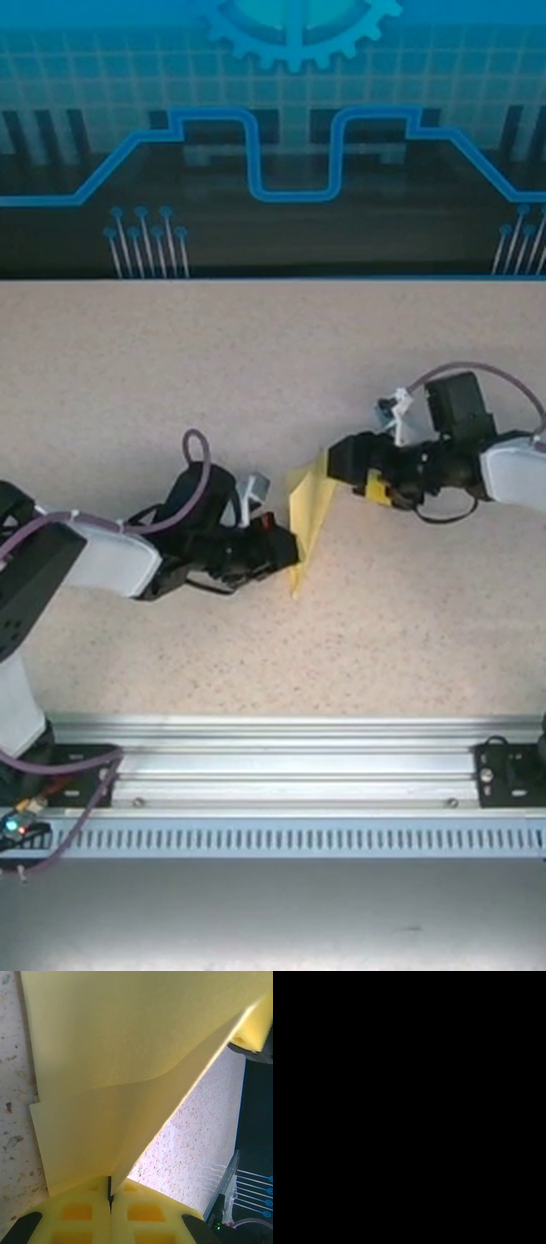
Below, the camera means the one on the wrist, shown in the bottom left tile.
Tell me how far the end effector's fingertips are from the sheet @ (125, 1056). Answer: ~0.054 metres
